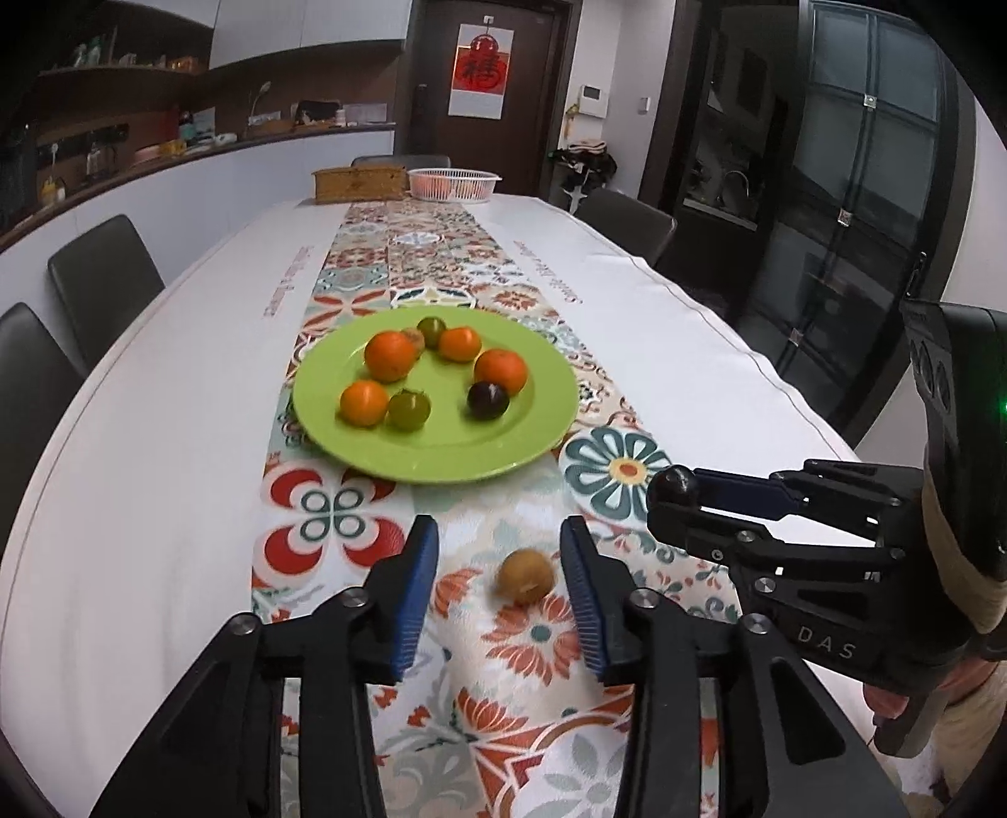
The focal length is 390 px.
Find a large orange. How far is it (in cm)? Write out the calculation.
Position in the image: (389, 353)
Opposite edges: (367, 367), (413, 344)
Apparent size = sqrt((413 - 367)**2 + (367 - 344)**2) = 51 px
Real size ~ 3.9 cm
Distance = focal length * real size / apparent size = 390 * 3.9 / 51 = 29.8 cm
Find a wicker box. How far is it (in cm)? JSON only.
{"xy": [379, 183], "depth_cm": 85.2}
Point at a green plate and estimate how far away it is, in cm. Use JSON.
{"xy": [456, 447], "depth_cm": 24.8}
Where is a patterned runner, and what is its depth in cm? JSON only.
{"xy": [498, 722], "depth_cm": 13.8}
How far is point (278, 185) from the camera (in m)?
1.415
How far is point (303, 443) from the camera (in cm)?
24.5
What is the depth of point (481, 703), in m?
0.145
